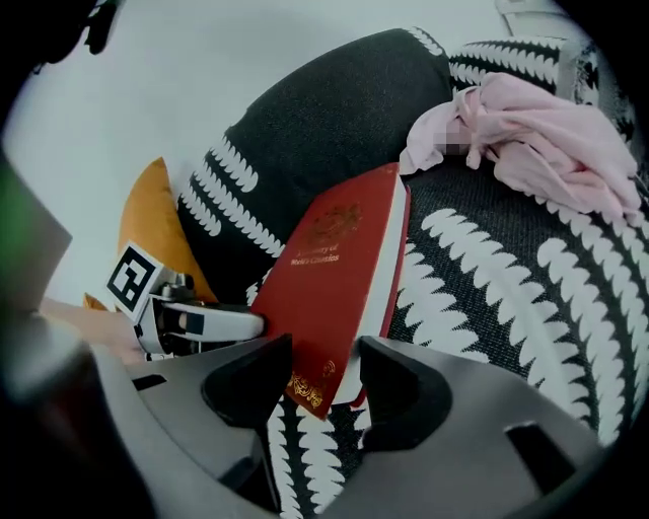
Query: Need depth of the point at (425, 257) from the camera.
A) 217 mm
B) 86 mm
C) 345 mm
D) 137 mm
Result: D) 137 mm
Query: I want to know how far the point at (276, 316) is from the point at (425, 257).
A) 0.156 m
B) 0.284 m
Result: A) 0.156 m
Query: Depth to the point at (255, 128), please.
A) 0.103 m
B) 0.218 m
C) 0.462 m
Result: B) 0.218 m
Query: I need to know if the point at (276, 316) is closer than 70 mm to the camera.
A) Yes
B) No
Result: B) No
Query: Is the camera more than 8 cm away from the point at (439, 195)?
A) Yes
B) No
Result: A) Yes
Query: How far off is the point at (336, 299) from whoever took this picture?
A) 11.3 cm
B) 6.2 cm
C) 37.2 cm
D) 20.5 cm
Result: A) 11.3 cm
